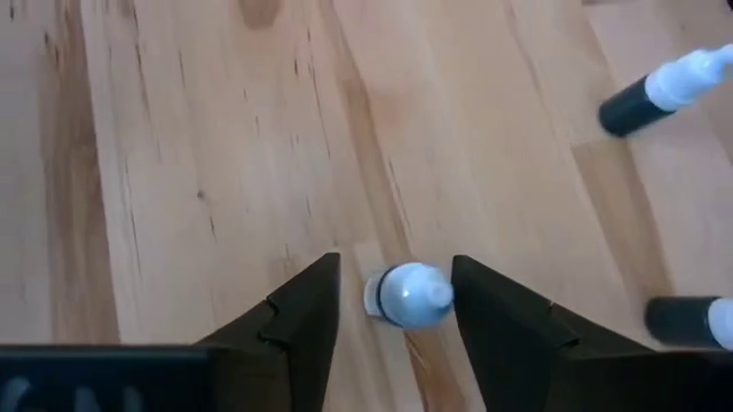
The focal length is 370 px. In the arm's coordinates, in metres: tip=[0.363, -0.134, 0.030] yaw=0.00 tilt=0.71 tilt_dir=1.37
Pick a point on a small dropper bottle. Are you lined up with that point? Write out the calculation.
Small dropper bottle: at (407, 293)
Going straight down, the gripper lands at: (403, 274)
Error right in the image ≈ -0.003 m
Error up in the image ≈ -0.008 m
Image right, in the arm's axes = (cos(yaw), sin(yaw)) = (cos(0.00), sin(0.00)) = (1.000, 0.000)
Image up, in the arm's axes = (-sin(yaw), cos(yaw)) = (0.000, 1.000)
Move = error right · image right + error up · image up = -0.003 · (1.000, 0.000) + (-0.008) · (0.000, 1.000) = (-0.003, -0.008) m
Target = tip + move = (0.363, -0.134) + (-0.003, -0.008) = (0.360, -0.142) m
Distance to move = √((-0.003)² + (-0.008)²) = 0.009 m
Lined up (within 0.02 m)? 0.009 < 0.02, so yes
